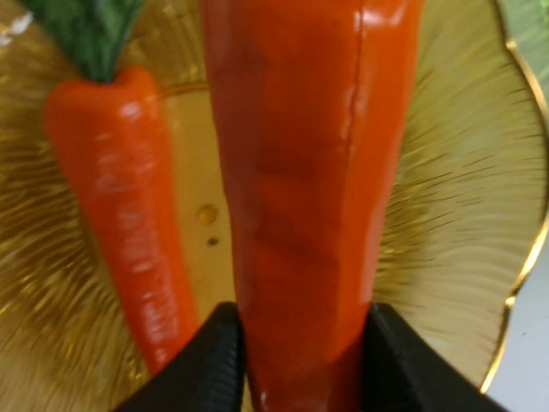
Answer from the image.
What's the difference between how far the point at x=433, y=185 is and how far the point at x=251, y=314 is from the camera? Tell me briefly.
Estimated 12.6 cm.
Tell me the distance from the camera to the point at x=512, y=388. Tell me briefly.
I'd say 24.5 cm.
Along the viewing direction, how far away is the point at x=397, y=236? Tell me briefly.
About 22.9 cm.
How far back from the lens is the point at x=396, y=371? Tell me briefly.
I'd say 8.6 cm.
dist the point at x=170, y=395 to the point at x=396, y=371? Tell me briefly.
The distance is about 3.7 cm.
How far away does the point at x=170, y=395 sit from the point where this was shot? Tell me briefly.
Estimated at 7.7 cm.
